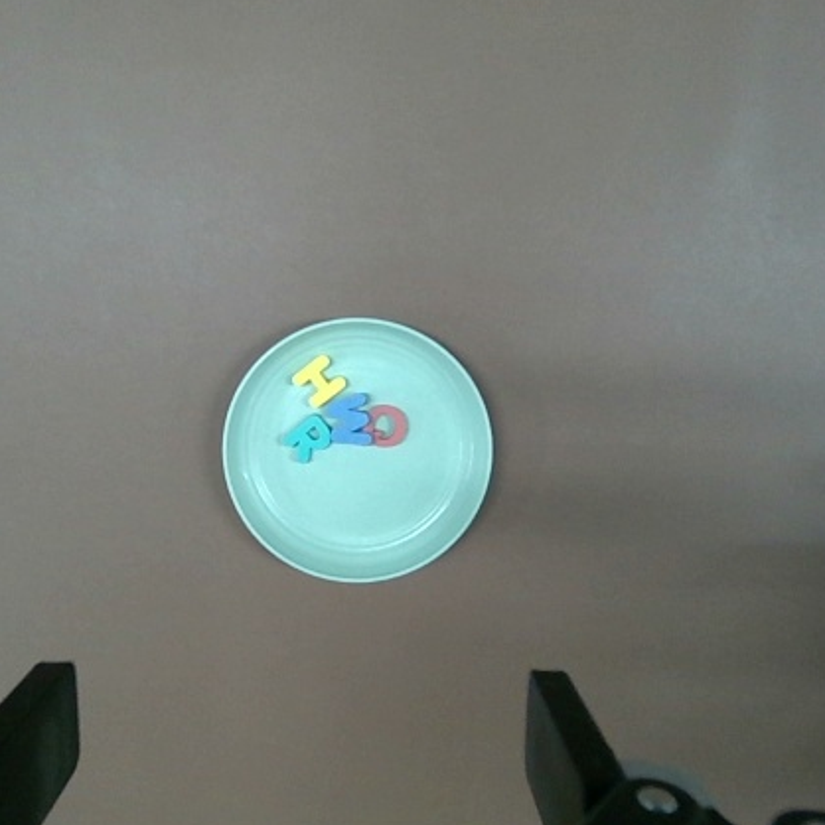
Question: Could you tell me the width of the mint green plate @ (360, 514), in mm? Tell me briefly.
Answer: Edge to edge, the mint green plate @ (360, 514) spans 200 mm.

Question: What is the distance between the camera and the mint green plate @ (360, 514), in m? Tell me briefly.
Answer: The mint green plate @ (360, 514) is at a depth of 0.594 m.

